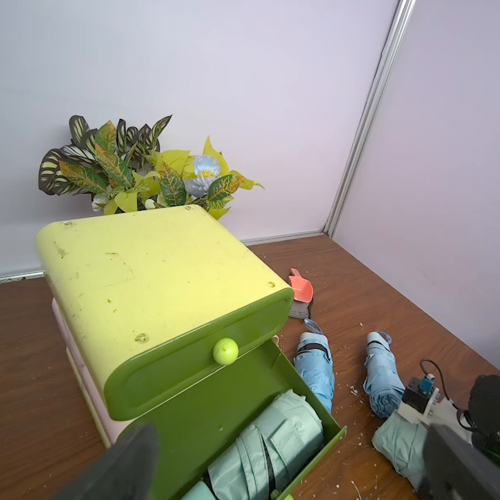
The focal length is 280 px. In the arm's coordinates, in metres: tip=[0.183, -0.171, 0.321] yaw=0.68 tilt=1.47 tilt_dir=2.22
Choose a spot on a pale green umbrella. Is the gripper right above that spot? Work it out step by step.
Pale green umbrella: at (274, 436)
Going straight down, the gripper lands: below the image
Gap right in the image ≈ 0.039 m
Gap up in the image ≈ 0.106 m
Image right, in the arm's axes = (cos(yaw), sin(yaw)) = (cos(0.68), sin(0.68)) = (0.778, 0.629)
Image up, in the arm's axes = (-sin(yaw), cos(yaw)) = (-0.629, 0.778)
Move = gap right × image right + gap up × image up = 0.039 × (0.778, 0.629) + 0.106 × (-0.629, 0.778) = (-0.036, 0.107) m
Target = tip + move = (0.183, -0.171) + (-0.036, 0.107) = (0.147, -0.064) m
Distance to move = √((-0.036)² + 0.107²) = 0.113 m
Lined up (within 0.02 m)? 0.113 ≥ 0.02, so no
